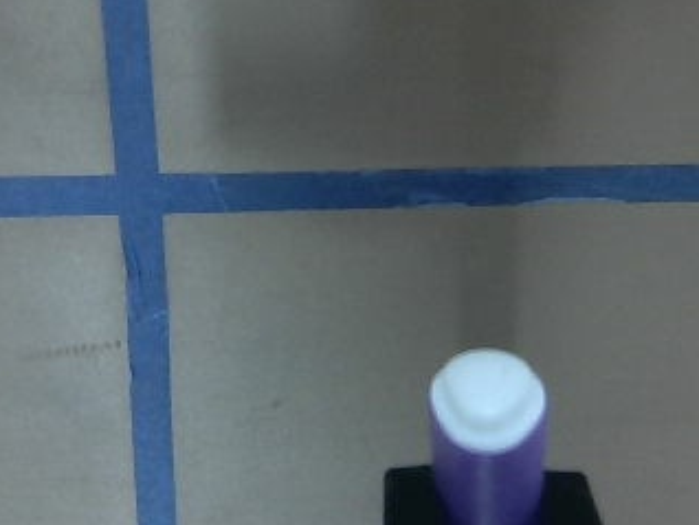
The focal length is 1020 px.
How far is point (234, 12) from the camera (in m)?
0.23
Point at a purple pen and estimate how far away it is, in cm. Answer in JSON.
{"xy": [484, 394], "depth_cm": 13.4}
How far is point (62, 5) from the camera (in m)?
0.23
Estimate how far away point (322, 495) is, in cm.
27.5
